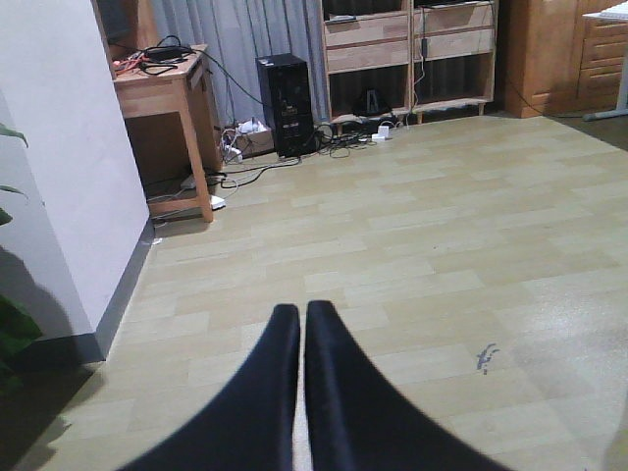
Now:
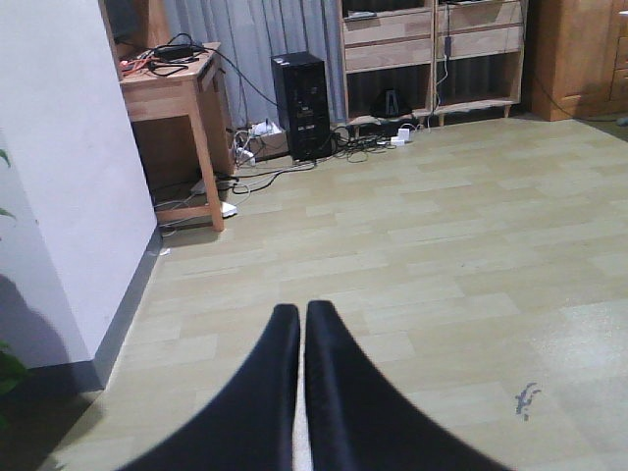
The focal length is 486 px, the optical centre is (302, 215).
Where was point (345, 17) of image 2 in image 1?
[327, 20]
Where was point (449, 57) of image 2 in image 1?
[426, 58]
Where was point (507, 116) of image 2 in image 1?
[482, 113]
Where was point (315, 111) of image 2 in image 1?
[299, 110]
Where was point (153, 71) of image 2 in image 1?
[144, 70]
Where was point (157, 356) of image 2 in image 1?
[153, 331]
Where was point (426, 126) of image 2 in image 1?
[405, 123]
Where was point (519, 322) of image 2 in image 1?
[483, 294]
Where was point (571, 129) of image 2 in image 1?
[540, 125]
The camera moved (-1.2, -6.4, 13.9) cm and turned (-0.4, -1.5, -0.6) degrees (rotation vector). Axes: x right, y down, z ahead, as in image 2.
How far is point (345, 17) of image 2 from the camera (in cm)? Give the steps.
Same point in image 1: (327, 20)
Lens distortion: small
Corrected for the turn = (327, 20) rotated by (0.4, 1.5, 0.6) degrees = (342, 16)
Parallax in x = 342 - 345 = -3 px, too small to triangulate
Depth by eye ≈ 302.2 cm
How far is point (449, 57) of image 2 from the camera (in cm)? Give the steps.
Same point in image 1: (426, 58)
Lens distortion: small
Corrected for the turn = (426, 58) rotated by (0.4, 1.5, 0.6) degrees = (442, 54)
Parallax in x = 442 - 449 = -7 px, too small to triangulate
Depth by eye ≈ 312.3 cm
